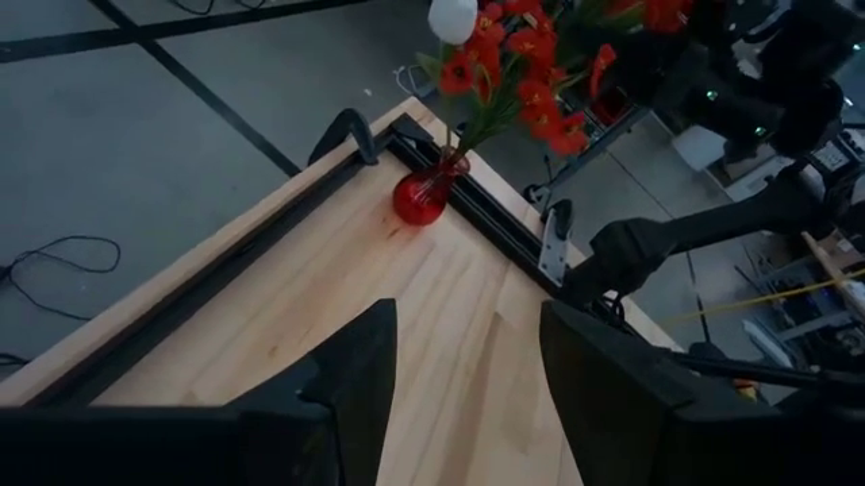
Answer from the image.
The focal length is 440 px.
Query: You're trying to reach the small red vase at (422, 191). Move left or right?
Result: Left for the small red vase at (422, 191).
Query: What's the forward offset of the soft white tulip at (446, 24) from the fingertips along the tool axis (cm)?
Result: 26.3 cm forward.
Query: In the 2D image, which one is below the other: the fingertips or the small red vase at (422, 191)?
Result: The fingertips appear below the small red vase at (422, 191) in the 2D image.
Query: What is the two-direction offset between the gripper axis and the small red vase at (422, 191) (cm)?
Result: It's 2.8 cm left and 6.4 cm down.
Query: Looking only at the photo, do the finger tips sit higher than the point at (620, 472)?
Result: Yes.
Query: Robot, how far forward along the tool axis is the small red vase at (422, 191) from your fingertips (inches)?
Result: That'd be 17.2 in.
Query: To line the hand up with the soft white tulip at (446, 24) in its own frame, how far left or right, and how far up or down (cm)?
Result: Move 0.3 cm left and 10.0 cm up.
